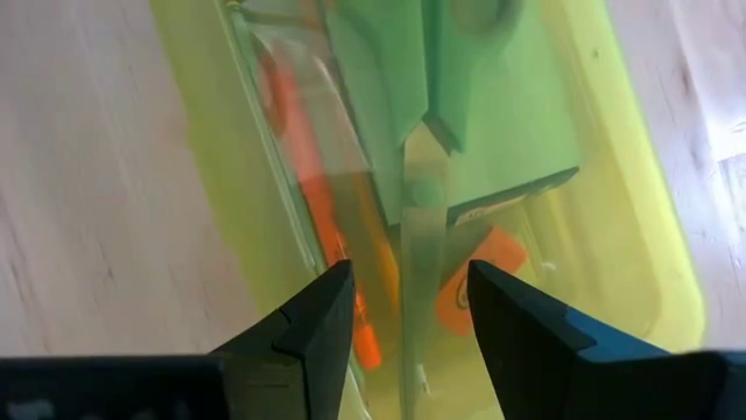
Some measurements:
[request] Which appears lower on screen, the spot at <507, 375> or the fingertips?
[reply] In the picture, the spot at <507, 375> appears lower than the fingertips.
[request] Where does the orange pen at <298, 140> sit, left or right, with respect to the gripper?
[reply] Should be left.
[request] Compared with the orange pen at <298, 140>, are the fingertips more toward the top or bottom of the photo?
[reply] The fingertips are closer to the bottom edge than the orange pen at <298, 140>.
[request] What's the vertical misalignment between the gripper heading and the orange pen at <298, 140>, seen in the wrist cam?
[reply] Jog 27 mm up.
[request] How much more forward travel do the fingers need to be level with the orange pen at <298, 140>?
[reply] About 68 mm, forward only.
